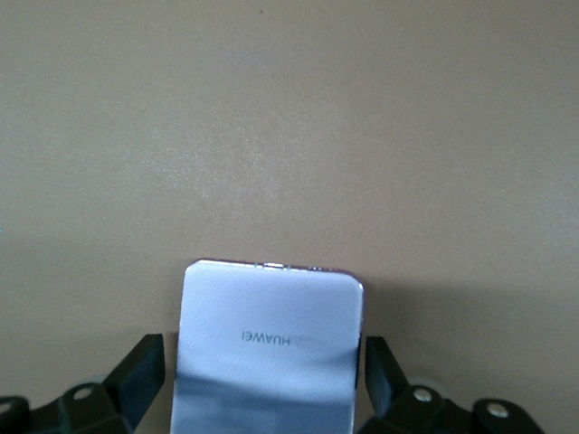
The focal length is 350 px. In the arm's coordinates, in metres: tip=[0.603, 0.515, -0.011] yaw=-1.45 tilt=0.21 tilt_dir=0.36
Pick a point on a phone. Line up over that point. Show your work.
Phone: at (268, 350)
Spot straight below the gripper: (268, 345)
Offset right in the image ~ 0.003 m
Offset up in the image ~ 0.005 m
Image right, in the arm's axes = (cos(yaw), sin(yaw)) = (cos(-1.45), sin(-1.45)) = (0.121, -0.993)
Image up, in the arm's axes = (-sin(yaw), cos(yaw)) = (0.993, 0.121)
Move = offset right * image right + offset up * image up = 0.003 * (0.121, -0.993) + 0.005 * (0.993, 0.121) = (0.005, -0.002) m
Goal = tip + move = (0.603, 0.515) + (0.005, -0.002) = (0.608, 0.513) m
Distance to move = sqrt(0.005**2 + (-0.002)**2) = 0.005 m
Lined up before the move (within 0.02 m)? 0.005 < 0.02, so yes
